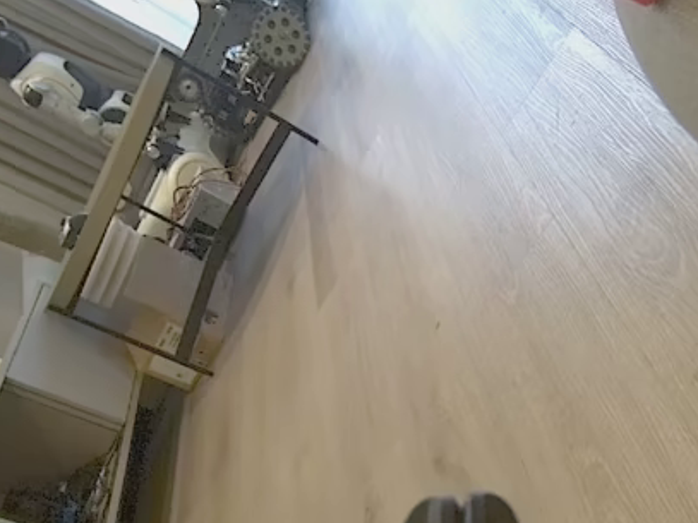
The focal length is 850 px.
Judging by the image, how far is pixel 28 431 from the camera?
2308 millimetres

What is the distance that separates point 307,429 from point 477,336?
55.3cm

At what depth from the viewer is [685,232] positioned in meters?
0.813

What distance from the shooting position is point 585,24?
122.7 cm

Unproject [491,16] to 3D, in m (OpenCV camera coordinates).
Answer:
(0.263, -0.443, 1.609)

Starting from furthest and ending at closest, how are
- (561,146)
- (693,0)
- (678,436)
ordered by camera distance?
(561,146) → (678,436) → (693,0)

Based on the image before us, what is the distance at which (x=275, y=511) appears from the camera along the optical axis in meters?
1.535

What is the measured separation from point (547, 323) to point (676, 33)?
0.604m

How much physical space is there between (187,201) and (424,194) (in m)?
1.639

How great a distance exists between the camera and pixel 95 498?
2.238 m

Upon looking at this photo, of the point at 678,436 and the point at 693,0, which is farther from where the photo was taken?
the point at 678,436

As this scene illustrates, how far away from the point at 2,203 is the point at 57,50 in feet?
2.371

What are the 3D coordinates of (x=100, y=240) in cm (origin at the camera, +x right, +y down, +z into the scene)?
(-65.0, -4.4, 236.7)

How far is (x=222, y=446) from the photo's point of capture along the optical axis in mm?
2028

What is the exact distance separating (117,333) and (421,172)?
3.741 feet

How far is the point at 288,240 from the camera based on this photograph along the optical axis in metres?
2.295

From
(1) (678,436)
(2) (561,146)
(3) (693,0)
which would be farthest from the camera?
(2) (561,146)

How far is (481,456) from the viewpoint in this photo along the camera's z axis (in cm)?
97.6

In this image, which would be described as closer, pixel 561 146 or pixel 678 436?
pixel 678 436

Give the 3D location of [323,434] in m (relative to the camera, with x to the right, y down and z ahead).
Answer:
(-0.045, 0.304, 1.474)

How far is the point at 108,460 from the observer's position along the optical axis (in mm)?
2332

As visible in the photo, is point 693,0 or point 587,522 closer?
point 693,0

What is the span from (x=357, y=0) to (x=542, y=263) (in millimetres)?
1937
